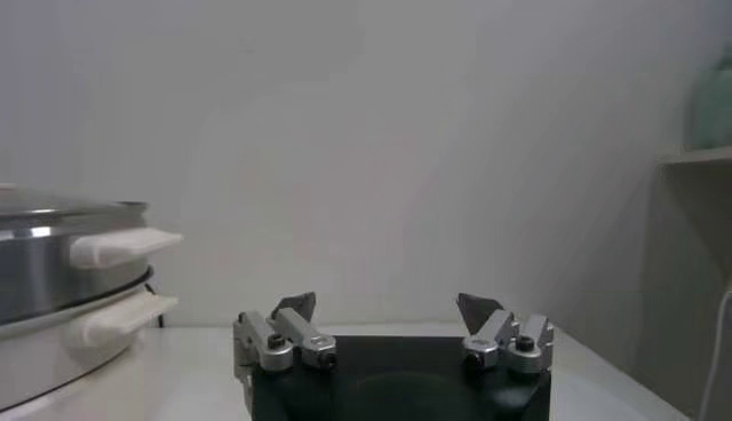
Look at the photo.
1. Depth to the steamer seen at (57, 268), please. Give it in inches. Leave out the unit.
10.8
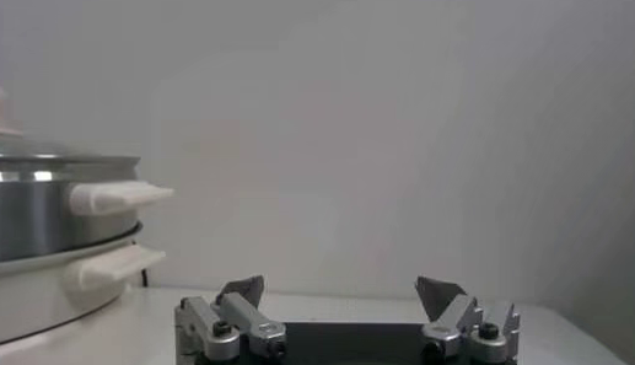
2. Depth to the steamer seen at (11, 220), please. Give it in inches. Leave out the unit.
11.0
